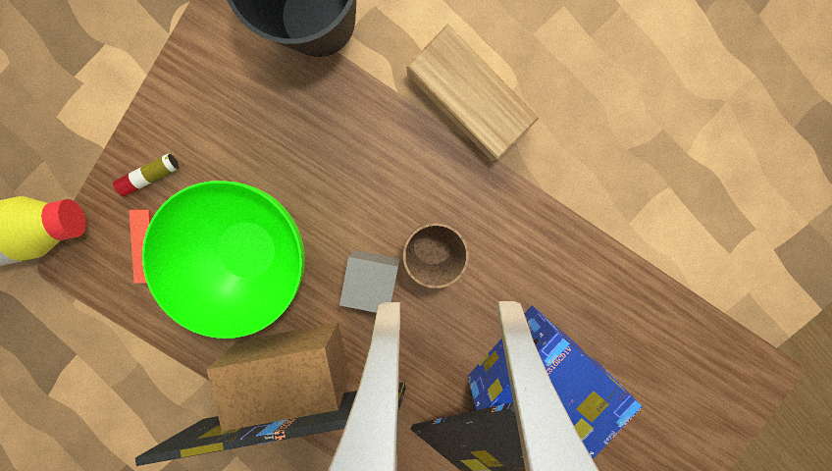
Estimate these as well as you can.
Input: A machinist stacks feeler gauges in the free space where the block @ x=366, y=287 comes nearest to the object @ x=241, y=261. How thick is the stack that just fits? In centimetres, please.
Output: 3.1
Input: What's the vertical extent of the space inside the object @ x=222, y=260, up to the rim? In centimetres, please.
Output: 5.4
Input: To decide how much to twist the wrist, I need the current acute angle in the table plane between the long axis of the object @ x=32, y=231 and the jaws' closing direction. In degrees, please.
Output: 11
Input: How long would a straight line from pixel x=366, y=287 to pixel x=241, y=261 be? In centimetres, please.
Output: 11.3
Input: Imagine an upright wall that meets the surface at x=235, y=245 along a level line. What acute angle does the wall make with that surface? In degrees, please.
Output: 90
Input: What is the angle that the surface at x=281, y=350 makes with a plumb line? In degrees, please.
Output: 0
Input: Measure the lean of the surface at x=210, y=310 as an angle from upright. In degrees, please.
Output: 30
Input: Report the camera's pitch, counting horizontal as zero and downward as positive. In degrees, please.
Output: 83
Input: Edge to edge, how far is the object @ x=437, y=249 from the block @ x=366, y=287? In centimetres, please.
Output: 0.8
